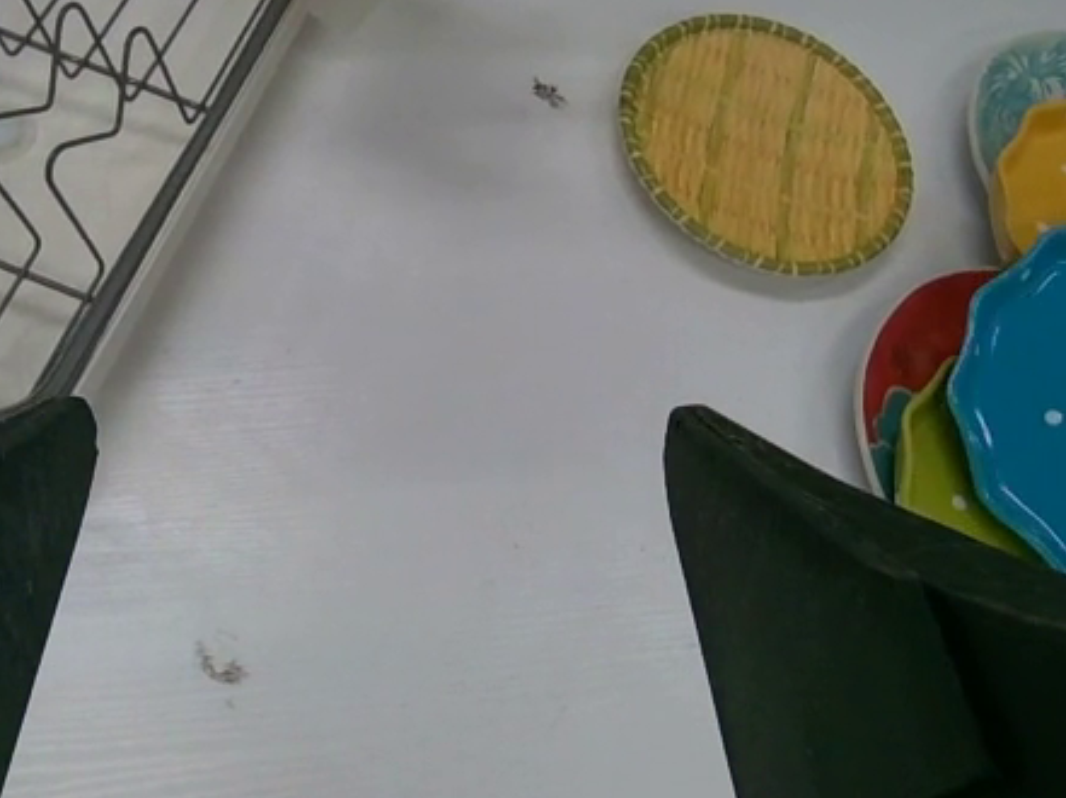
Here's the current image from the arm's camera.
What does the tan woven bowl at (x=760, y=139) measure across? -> 0.173 meters
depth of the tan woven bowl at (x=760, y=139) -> 0.548 meters
